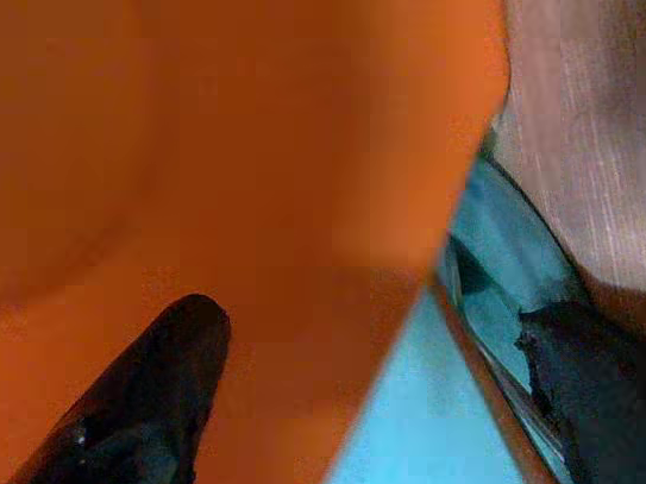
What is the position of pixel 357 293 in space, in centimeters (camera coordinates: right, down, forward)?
(0.9, 1.3, 12.0)

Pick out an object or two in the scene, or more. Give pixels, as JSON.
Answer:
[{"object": "plate", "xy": [427, 462]}]

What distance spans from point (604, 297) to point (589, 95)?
1.55 inches

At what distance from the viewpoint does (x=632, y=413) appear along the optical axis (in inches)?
2.70

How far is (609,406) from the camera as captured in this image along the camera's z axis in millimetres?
74

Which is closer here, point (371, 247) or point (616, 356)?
point (616, 356)

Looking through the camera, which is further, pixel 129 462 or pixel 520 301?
pixel 520 301

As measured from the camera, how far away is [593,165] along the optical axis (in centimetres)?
9.2

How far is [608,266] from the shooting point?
9.4 centimetres

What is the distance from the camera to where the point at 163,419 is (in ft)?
0.22

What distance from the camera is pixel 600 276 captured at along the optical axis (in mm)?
93

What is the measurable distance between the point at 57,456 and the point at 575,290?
3.62 inches

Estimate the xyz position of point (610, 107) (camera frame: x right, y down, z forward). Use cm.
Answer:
(5.1, -2.4, 8.4)

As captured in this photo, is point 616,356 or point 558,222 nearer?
point 616,356

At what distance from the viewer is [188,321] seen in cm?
8.6

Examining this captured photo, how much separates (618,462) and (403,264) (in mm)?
60

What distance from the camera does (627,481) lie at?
70 mm
